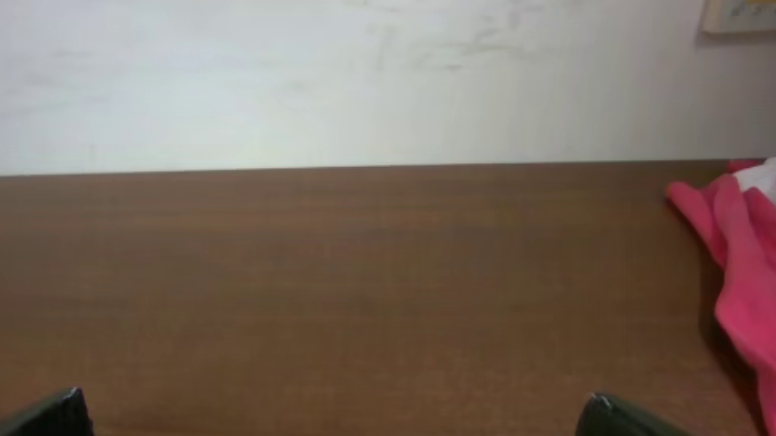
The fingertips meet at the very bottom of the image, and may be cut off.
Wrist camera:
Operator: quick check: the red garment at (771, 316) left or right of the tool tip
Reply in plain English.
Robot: My answer: right.
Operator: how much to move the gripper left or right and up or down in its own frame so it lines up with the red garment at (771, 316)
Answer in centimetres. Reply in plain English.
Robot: Shift 29.1 centimetres right and 12.7 centimetres down.
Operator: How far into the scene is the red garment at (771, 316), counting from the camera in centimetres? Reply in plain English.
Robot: 34.4 centimetres from the camera.
